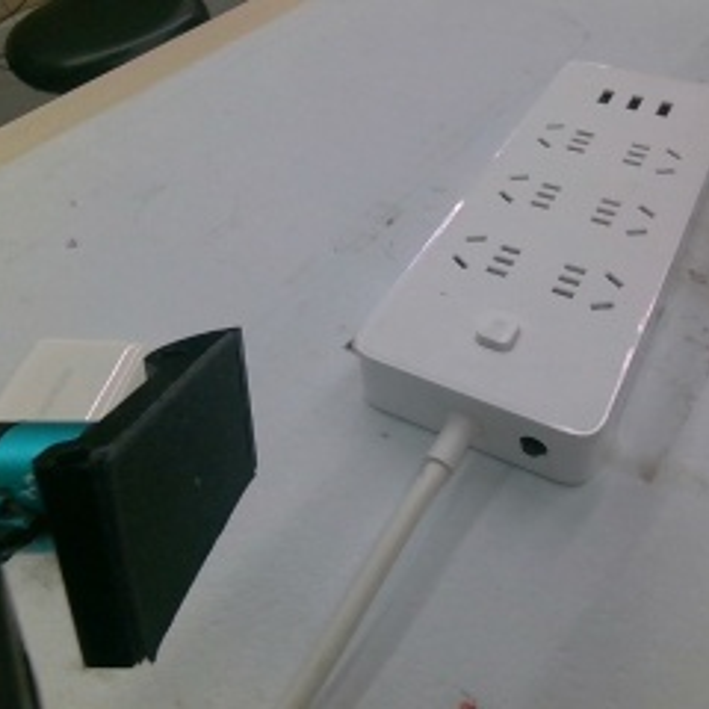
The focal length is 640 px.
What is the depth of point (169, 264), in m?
0.284
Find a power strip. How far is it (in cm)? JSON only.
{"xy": [500, 335], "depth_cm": 20.8}
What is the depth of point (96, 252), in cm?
29.2
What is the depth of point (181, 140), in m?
0.348
